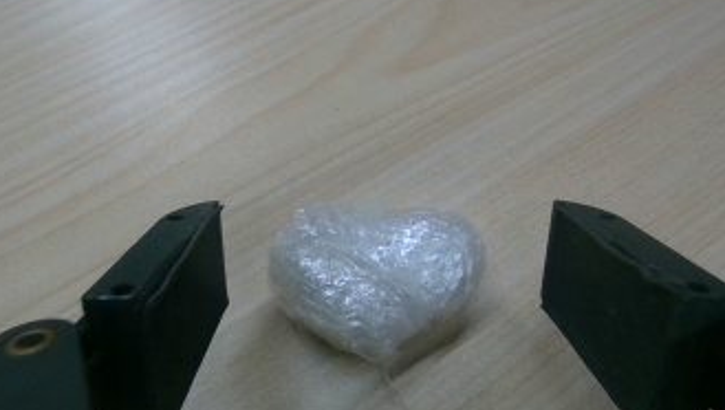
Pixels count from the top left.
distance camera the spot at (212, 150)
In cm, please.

14.8 centimetres from the camera.

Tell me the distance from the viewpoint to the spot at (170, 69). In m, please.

The camera is 0.169 metres from the spot at (170, 69).

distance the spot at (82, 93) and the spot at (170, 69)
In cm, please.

Just about 3.1 centimetres.

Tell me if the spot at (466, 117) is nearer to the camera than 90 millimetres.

nope

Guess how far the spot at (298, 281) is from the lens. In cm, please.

The spot at (298, 281) sits about 10.4 centimetres away.

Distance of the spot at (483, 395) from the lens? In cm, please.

The depth is 10.7 centimetres.

